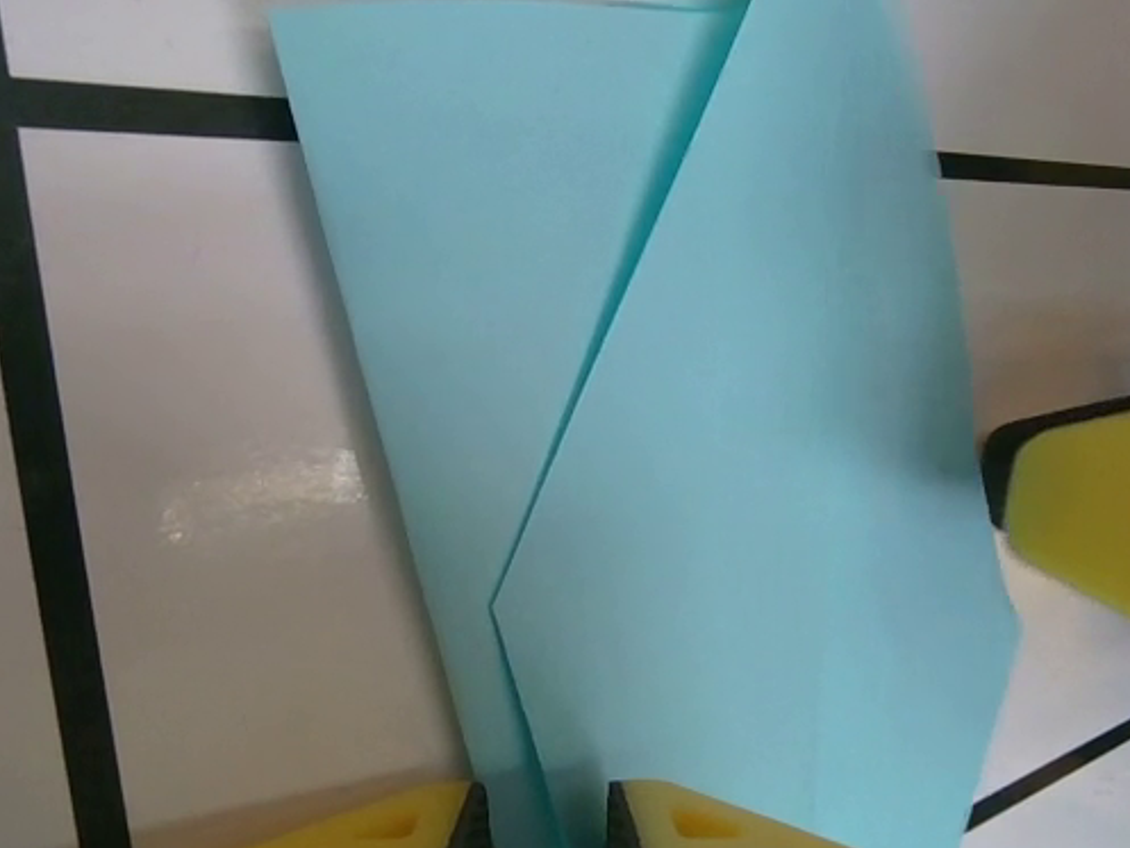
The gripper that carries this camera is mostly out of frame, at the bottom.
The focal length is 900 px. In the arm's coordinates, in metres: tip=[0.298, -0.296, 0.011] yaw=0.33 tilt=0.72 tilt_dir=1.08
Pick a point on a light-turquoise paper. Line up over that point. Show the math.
Light-turquoise paper: pixel (751, 610)
Spot straight below the gripper: (522, 806)
Gap right in the picture ~ 0.033 m
Gap up in the picture ~ 0.019 m
Picture right, in the arm's axes = (cos(yaw), sin(yaw)) = (cos(0.33), sin(0.33)) = (0.946, 0.324)
Picture up, in the arm's axes = (-sin(yaw), cos(yaw)) = (-0.324, 0.946)
Move = gap right * picture right + gap up * picture up = 0.033 * (0.946, 0.324) + 0.019 * (-0.324, 0.946) = (0.025, 0.029) m
Goal = tip + move = (0.298, -0.296) + (0.025, 0.029) = (0.323, -0.267) m
Distance to move = sqrt(0.025**2 + 0.029**2) = 0.038 m
Lined up to begin with (within 0.02 m)? 0.038 >= 0.02, so no
